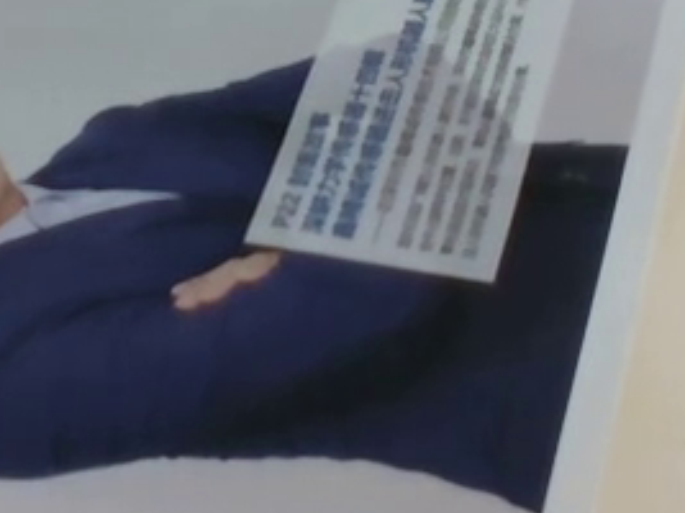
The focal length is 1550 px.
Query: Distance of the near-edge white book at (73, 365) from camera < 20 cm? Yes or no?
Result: no
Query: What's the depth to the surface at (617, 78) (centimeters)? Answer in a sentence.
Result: The depth of the surface at (617, 78) is 32.6 cm.
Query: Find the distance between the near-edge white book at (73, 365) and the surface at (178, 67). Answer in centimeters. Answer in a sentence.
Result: The 3D distance between the near-edge white book at (73, 365) and the surface at (178, 67) comes to 8.0 cm.
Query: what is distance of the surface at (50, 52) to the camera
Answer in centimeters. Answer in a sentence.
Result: The camera is separated from the surface at (50, 52) by 35.2 cm.
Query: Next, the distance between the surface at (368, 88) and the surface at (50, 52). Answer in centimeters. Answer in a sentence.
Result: The distance separating the surface at (368, 88) and the surface at (50, 52) is roughly 7.6 cm.
